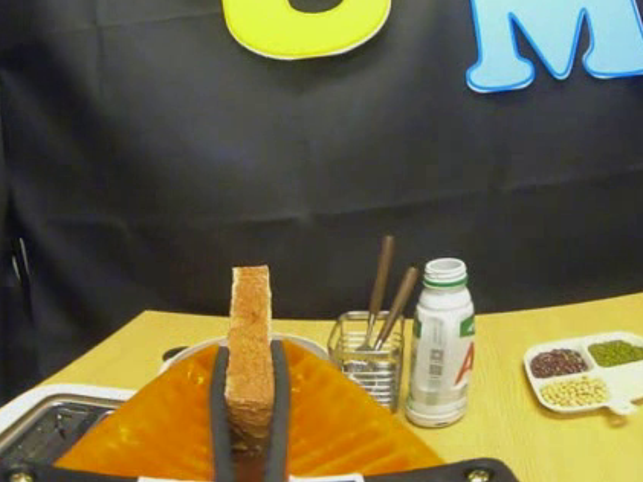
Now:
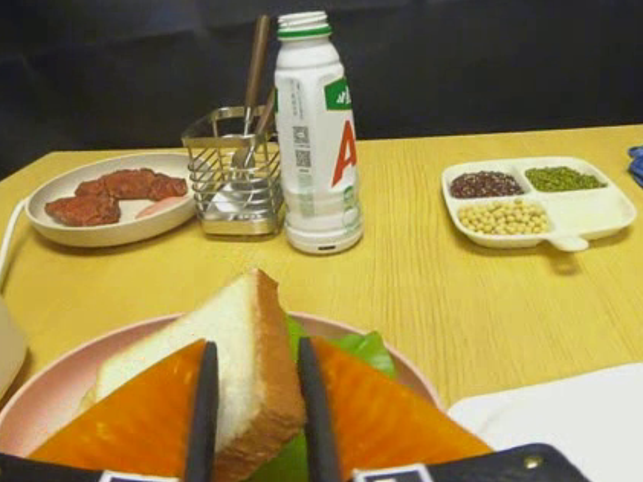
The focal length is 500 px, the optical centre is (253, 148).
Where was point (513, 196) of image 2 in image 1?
[581, 372]
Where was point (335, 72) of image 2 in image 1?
[468, 311]
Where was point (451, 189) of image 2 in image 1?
[532, 369]
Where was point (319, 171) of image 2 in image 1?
[447, 377]
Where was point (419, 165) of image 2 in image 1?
[501, 341]
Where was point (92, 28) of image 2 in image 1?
[197, 200]
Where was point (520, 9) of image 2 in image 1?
[583, 189]
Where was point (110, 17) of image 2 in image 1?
[216, 192]
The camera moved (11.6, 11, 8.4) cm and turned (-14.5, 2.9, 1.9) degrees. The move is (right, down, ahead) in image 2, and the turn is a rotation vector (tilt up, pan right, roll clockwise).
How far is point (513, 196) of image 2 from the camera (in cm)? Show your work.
In image 1: (581, 372)
Lens distortion: too large to triangulate
Depth by eye ≈ 39.5 cm
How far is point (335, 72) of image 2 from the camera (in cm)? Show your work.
In image 1: (468, 311)
Lens distortion: too large to triangulate
Depth by eye ≈ 34.8 cm
